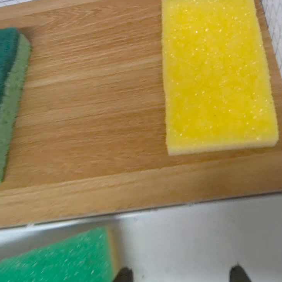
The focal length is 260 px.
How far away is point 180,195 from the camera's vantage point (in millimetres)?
165

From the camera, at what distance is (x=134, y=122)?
19.1cm

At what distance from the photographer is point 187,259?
166 mm

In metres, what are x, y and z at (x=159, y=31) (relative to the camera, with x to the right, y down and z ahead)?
(0.016, -0.085, 0.212)

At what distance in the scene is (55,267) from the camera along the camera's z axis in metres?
0.167

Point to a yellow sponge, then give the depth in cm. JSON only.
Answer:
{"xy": [219, 70], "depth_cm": 16.4}

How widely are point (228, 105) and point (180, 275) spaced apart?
0.105 meters

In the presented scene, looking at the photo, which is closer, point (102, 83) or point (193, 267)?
point (193, 267)

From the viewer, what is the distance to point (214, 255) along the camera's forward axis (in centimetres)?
16.2

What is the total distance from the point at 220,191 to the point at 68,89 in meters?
0.138

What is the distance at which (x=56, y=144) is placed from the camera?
7.93 inches

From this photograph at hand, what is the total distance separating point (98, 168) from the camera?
186mm

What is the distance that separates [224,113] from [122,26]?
0.122 m

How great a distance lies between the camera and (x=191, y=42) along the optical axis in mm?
177

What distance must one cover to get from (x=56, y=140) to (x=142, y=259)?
3.93 inches

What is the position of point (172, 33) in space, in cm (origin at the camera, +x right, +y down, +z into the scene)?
(2.4, -7.3, 18.3)

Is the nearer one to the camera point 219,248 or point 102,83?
point 219,248
